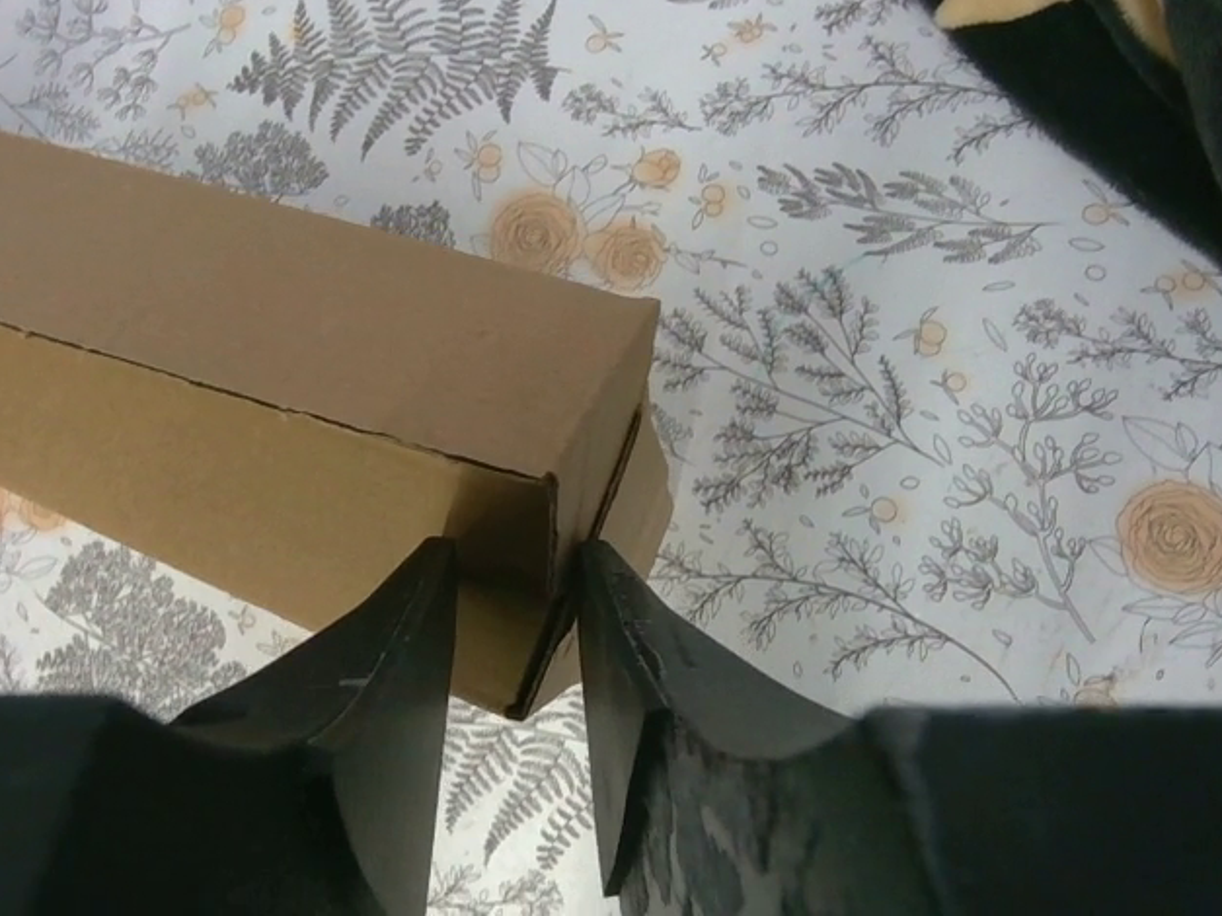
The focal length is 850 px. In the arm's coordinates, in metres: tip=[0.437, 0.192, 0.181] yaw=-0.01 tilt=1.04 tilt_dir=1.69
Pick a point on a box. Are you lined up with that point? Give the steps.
Box: pixel (172, 351)
Going straight down, the gripper lands at: (514, 561)
Error right in the image ≈ -0.055 m
Error up in the image ≈ 0.035 m
Image right, in the arm's axes = (cos(yaw), sin(yaw)) = (cos(-0.01), sin(-0.01)) = (1.000, -0.010)
Image up, in the arm's axes = (-sin(yaw), cos(yaw)) = (0.010, 1.000)
Move = error right × image right + error up × image up = -0.055 × (1.000, -0.010) + 0.035 × (0.010, 1.000) = (-0.055, 0.036) m
New position = tip + move = (0.437, 0.192) + (-0.055, 0.036) = (0.382, 0.228) m
Distance to move = √((-0.055)² + 0.036²) = 0.066 m
Lined up (within 0.02 m)? 0.066 ≥ 0.02, so no
